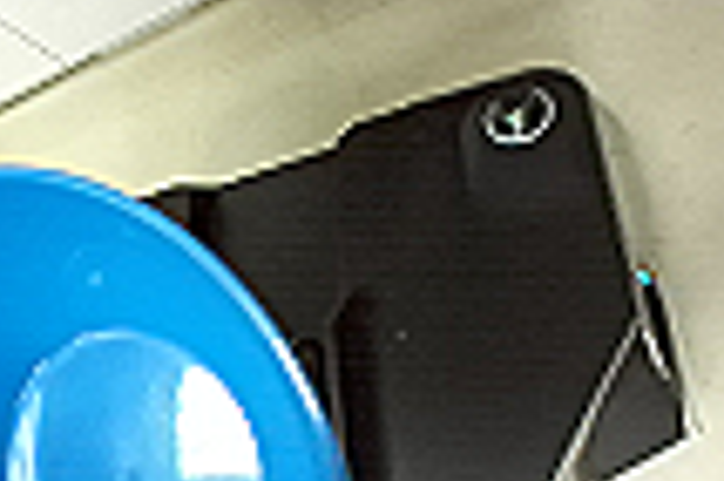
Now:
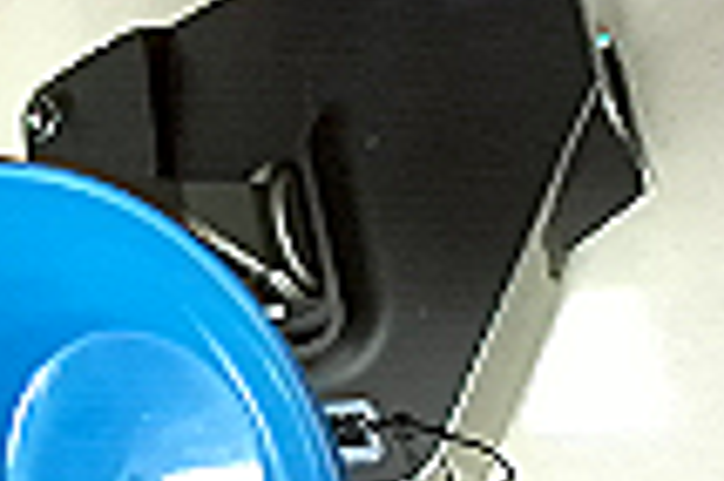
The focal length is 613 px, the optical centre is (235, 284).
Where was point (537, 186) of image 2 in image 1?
[570, 414]
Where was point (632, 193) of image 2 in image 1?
[671, 436]
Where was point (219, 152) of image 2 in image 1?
hidden
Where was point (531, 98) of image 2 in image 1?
[567, 321]
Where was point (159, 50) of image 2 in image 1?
[201, 211]
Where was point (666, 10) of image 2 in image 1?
[705, 248]
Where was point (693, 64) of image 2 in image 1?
out of view
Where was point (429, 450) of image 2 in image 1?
out of view
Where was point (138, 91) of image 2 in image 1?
hidden
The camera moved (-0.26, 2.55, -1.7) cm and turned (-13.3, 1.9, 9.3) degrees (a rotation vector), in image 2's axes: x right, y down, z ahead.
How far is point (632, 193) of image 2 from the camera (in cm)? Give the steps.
Same point in image 1: (671, 436)
Lens distortion: small
Corrected for the turn = (671, 436) rotated by (13.3, -1.9, -9.3) degrees = (641, 222)
Parallax in y = 222 - 193 = 29 px
Pixels from centre = 222 - 284 = -62 px
Depth = (focal length × move down - pixels from centre × move ahead) / parallax = (613 × 2.55 - (-62) × (-1.7)) / 29 = (1563.15 - 105.4) / 29 = 1457.75 / 29 = 50.3 cm
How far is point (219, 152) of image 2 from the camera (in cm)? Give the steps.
Same point in image 1: hidden, so can't triangulate
Depth ≈ 66.9 cm
